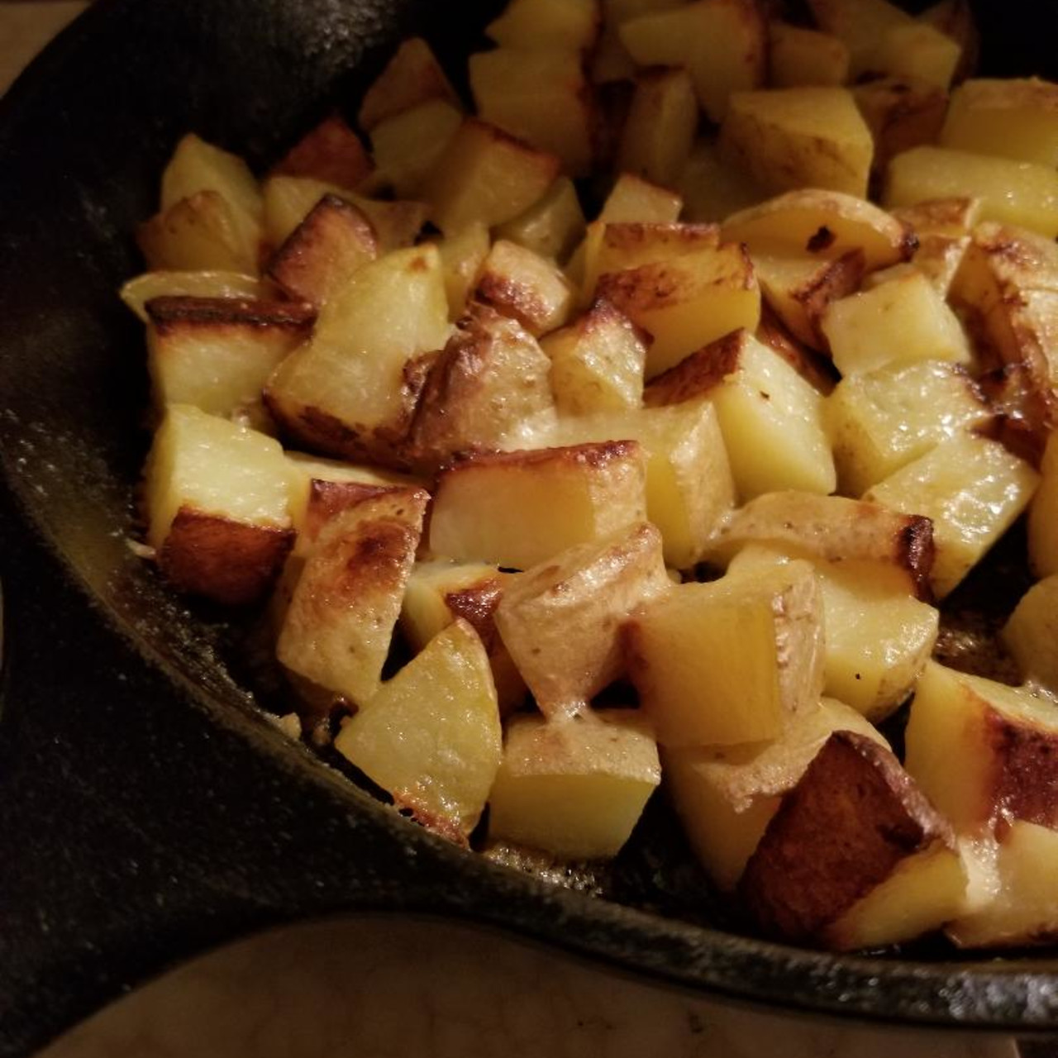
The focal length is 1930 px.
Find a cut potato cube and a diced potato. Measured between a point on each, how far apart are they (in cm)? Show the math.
Cut potato cube: at (855, 854), depth ~ 20.2 cm
Diced potato: at (748, 785), depth ~ 21.6 cm
Difference across the image ~ 1.1 cm
Depth difference = 21.6 - 20.2 = 1.4 cm
Straight-line distance = sqrt(difference across the image**2 + depth difference**2) = sqrt(1.1**2 + 1.4**2) = 1.8 cm
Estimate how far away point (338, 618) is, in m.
0.225
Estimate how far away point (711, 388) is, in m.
0.250
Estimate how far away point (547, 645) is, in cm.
22.0
